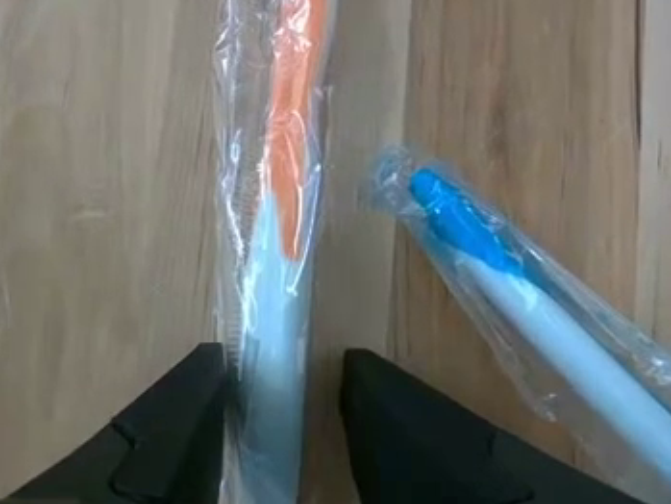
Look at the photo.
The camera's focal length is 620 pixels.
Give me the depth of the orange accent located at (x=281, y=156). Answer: 104 millimetres
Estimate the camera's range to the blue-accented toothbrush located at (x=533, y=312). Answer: 105 millimetres
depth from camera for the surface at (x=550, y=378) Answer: 106 millimetres
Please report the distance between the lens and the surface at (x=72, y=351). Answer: 96 millimetres
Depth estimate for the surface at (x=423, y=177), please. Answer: 107 millimetres
